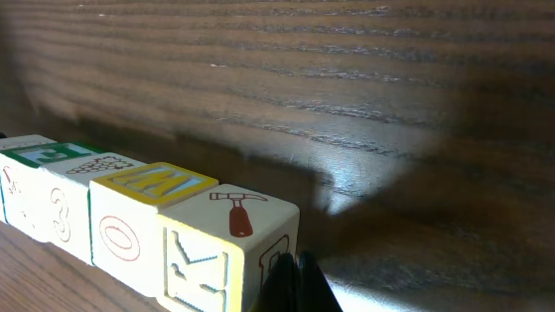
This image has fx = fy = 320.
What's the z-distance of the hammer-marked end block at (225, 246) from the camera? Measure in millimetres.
74 mm
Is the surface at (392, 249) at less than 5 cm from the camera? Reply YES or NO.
NO
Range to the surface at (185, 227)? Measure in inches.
3.1 in
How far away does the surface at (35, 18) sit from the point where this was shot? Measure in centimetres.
15.1 cm
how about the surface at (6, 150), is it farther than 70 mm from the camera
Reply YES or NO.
YES
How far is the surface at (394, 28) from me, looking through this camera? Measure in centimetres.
7.6 cm
